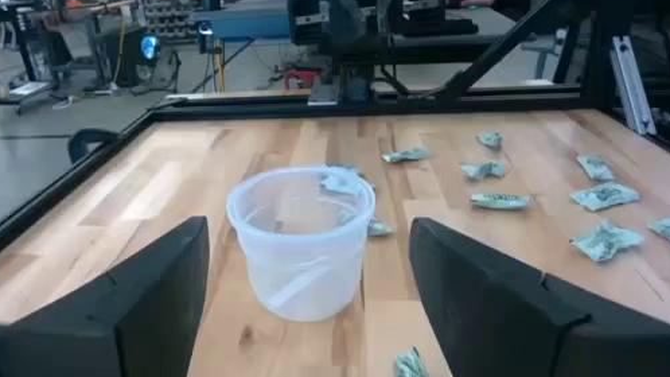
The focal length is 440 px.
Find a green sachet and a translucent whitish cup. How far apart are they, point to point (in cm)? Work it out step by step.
Green sachet: at (607, 238), depth ≈ 30.1 cm
Translucent whitish cup: at (299, 209), depth ≈ 27.7 cm
Gap across the image ≈ 21.9 cm
Depth gap = 30.1 - 27.7 = 2.4 cm
Total distance = sqrt(gap across the image^2 + depth gap^2) = sqrt(21.9^2 + 2.4^2) = 22.0 cm
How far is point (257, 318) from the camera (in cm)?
27.7
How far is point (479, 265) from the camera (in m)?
0.078
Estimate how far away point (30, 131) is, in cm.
273.9
